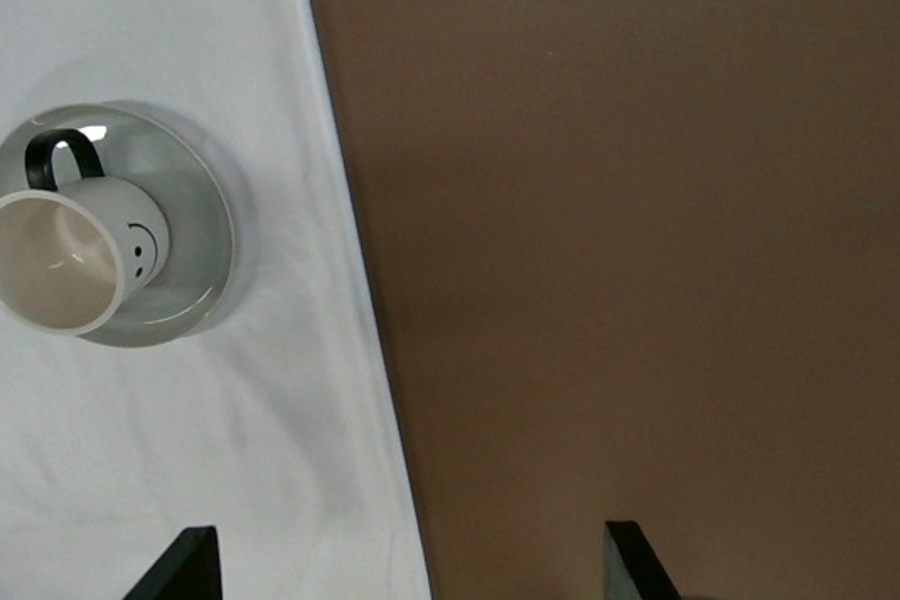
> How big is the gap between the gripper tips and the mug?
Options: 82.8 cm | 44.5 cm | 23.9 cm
44.5 cm
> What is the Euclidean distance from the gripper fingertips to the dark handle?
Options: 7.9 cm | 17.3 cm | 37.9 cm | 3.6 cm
37.9 cm
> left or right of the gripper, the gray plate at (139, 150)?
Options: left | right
left
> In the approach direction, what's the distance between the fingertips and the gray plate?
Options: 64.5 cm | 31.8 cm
31.8 cm
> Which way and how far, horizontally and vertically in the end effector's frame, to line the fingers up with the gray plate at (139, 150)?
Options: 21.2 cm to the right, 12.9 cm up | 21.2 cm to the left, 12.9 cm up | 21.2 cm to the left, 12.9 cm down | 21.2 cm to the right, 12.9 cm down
21.2 cm to the left, 12.9 cm up
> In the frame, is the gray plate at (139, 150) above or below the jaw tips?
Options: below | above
above
